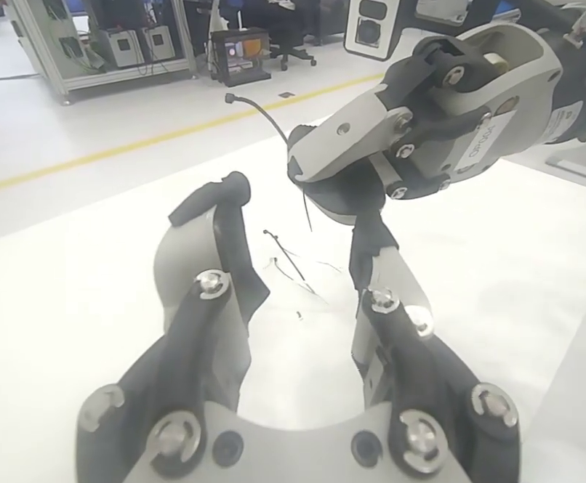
- camera-to-point <183, 353> distance: 8.0 cm.
- nearer to lens (point <279, 402> / point <404, 362>): Point <404, 362>.
- sensor-to-point <130, 295> distance: 39.3 cm.
- Euclidean point <201, 102>–point <130, 295>: 263.3 cm.
- point <147, 335> depth estimate: 35.5 cm.
